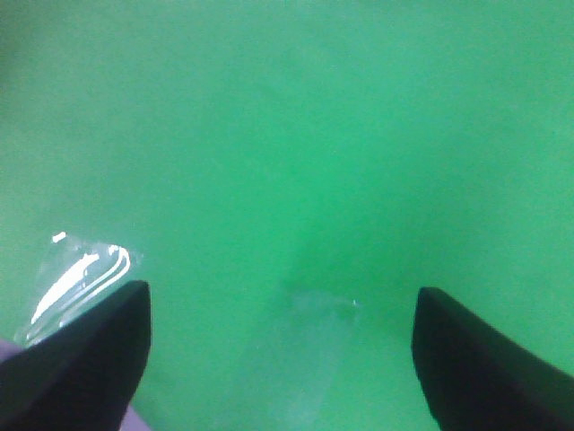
camera depth of the surface at (293, 307) ... 11.4 in
distance camera to the surface at (47, 240) ... 11.3 in
the surface at (283, 347) distance from lens ... 11.2 in
